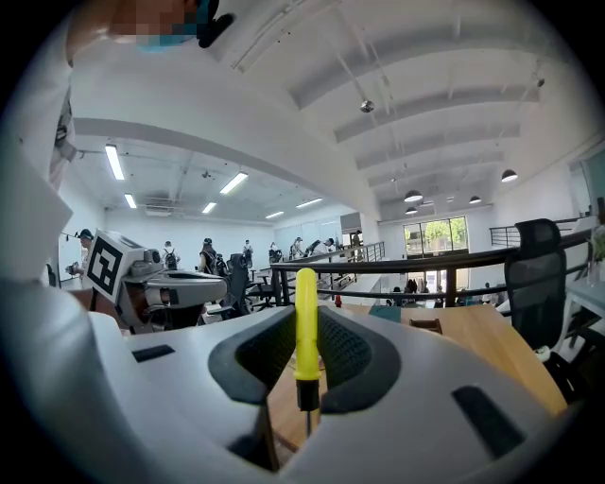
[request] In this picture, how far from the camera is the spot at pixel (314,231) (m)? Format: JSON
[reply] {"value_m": 5.84}
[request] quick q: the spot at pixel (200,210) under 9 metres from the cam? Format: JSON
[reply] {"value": true}
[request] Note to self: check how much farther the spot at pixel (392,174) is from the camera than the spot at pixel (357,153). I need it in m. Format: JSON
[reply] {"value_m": 0.78}
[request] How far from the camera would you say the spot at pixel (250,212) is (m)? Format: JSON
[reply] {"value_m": 6.19}
